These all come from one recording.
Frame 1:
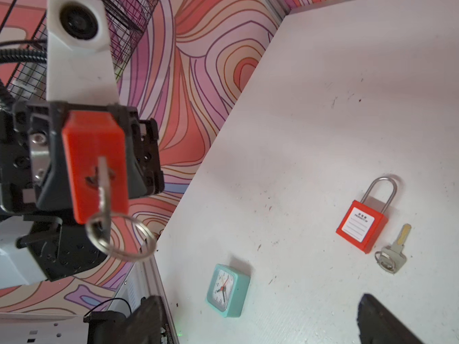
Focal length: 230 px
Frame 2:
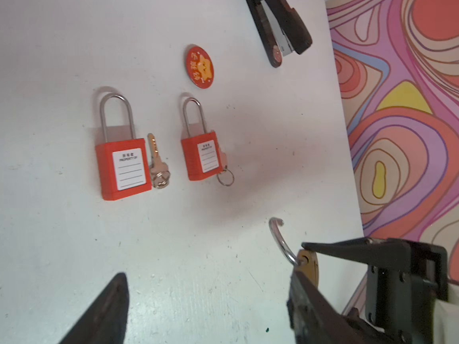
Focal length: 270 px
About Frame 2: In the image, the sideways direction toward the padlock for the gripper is left.
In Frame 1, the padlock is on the right.
